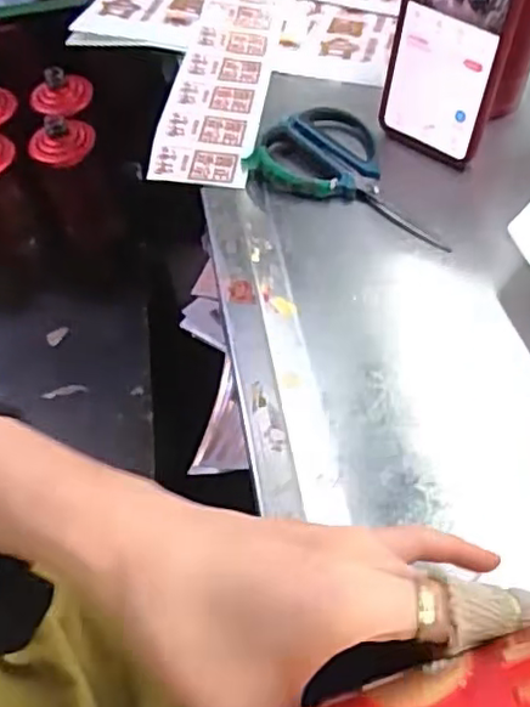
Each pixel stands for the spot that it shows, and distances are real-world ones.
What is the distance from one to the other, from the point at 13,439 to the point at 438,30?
0.39 metres

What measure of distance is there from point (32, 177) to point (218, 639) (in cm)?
91.3

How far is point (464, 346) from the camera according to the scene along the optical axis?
0.47 meters

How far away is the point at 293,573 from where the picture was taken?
242 millimetres

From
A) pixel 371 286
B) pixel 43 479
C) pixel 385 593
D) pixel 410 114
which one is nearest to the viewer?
pixel 385 593

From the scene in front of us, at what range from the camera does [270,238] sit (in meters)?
0.50

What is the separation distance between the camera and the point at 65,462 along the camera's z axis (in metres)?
0.30

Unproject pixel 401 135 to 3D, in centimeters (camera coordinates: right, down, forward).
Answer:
(10.5, -16.6, 55.6)

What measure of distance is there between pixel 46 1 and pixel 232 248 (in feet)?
2.37

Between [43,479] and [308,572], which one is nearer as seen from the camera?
[308,572]

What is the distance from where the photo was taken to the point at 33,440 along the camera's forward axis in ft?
1.03

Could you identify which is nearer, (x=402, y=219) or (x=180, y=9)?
(x=402, y=219)

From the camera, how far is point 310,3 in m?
0.69

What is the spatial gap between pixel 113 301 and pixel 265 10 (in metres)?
0.50

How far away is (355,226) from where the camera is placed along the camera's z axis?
507 mm

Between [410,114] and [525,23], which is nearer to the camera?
[525,23]

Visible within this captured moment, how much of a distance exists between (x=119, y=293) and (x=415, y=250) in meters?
0.65

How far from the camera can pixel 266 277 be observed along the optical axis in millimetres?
483

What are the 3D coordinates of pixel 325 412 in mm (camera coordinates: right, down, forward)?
(35, 34, 417)

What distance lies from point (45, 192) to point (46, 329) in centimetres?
19.1

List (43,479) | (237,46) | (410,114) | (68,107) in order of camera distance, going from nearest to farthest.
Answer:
(43,479), (410,114), (237,46), (68,107)

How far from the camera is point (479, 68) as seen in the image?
48.9cm

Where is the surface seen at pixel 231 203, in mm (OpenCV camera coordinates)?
(-22, -106, 530)
